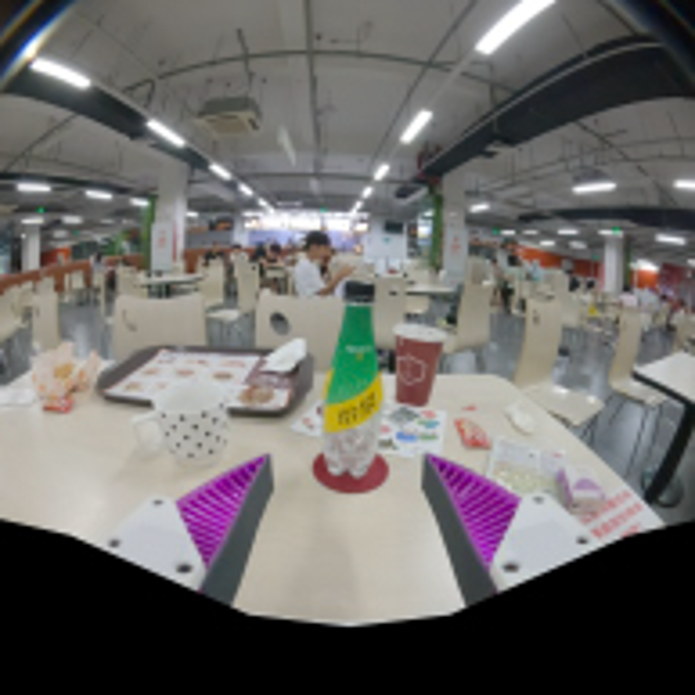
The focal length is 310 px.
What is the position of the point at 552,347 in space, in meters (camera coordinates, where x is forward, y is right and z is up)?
(1.435, 1.104, -0.006)

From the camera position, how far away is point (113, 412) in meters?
0.403

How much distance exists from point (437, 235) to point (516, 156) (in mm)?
2531

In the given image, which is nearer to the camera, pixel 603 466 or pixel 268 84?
pixel 603 466

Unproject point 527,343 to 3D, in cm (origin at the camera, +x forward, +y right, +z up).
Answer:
(133.0, 86.0, 1.3)

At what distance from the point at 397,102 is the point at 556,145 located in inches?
112.80

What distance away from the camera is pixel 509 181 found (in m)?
5.629

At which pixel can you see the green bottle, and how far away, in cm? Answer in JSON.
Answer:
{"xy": [354, 387], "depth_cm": 28.9}

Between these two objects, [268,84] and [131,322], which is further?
[268,84]

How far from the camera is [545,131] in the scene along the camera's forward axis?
260.1 cm

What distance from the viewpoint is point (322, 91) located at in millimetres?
3454

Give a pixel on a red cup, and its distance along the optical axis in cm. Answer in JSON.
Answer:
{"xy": [415, 372], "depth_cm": 49.8}

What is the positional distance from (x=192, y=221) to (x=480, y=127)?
683.2 cm

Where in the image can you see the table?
(55, 480)

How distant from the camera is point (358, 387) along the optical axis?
288 mm

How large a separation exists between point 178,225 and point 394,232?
5.007 meters

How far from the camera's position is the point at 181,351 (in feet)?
2.260

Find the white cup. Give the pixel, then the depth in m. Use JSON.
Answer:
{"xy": [192, 415], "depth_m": 0.298}

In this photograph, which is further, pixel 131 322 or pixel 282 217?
pixel 282 217

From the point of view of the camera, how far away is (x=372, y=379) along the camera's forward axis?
29.1 centimetres

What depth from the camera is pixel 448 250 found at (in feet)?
20.299
